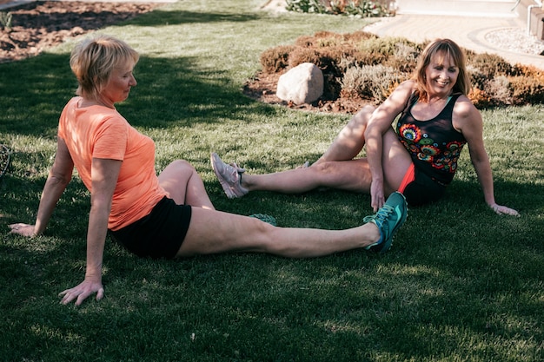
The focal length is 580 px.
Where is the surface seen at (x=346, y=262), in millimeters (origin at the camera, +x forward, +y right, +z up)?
(3859, 492, -540)

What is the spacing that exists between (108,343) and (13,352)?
18.3 inches

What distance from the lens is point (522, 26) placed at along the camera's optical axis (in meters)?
14.1

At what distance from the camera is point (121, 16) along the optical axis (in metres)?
15.3

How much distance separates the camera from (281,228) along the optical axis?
153 inches

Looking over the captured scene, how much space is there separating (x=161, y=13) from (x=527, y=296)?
14.0 metres

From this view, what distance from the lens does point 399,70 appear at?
26.9 ft

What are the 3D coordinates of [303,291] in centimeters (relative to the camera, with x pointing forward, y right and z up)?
(352, 19, -67)

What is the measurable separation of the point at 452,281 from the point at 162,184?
204cm

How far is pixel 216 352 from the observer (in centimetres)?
298

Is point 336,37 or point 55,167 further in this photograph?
point 336,37

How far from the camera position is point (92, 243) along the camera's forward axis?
3.32 metres

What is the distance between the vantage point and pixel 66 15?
14828 mm

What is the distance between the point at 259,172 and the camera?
556 centimetres

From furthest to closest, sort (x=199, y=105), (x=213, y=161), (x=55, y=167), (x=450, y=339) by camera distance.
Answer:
1. (x=199, y=105)
2. (x=213, y=161)
3. (x=55, y=167)
4. (x=450, y=339)

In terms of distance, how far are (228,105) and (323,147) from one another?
6.18ft

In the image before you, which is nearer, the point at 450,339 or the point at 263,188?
the point at 450,339

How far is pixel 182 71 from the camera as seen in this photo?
30.5 ft

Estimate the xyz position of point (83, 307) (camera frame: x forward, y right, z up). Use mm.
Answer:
(3332, -1075, -725)

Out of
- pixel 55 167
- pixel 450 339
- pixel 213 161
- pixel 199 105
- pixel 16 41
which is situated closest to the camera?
pixel 450 339

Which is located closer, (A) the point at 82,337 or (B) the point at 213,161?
(A) the point at 82,337

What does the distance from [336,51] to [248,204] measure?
4.53 metres

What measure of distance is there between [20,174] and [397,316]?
145 inches
